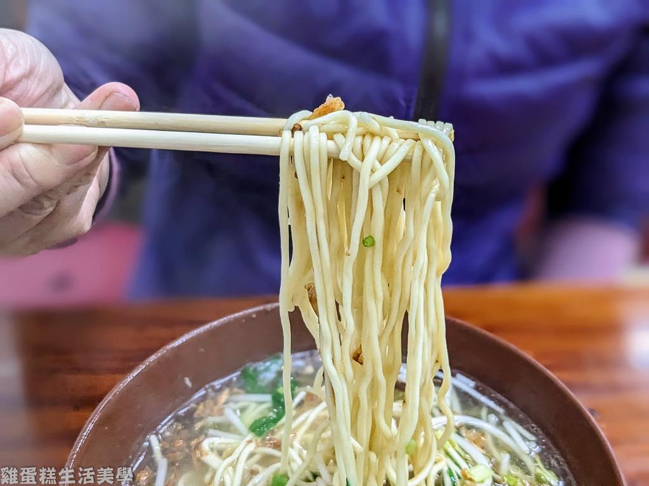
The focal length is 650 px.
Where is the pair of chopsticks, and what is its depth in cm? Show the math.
Position in the image: (158, 131)
Edge pixels: (25, 124), (417, 137)
Size in the image = √((417 − 25)² + (137 − 124)²) = 392 px
Physical size ≈ 12.5 cm
Distance from the camera = focal length × physical size ÷ size in the image = 650 × 12.5 ÷ 392 = 20.7 cm
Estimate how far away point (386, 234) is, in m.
0.222
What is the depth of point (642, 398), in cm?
30.8
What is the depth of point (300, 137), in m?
0.204
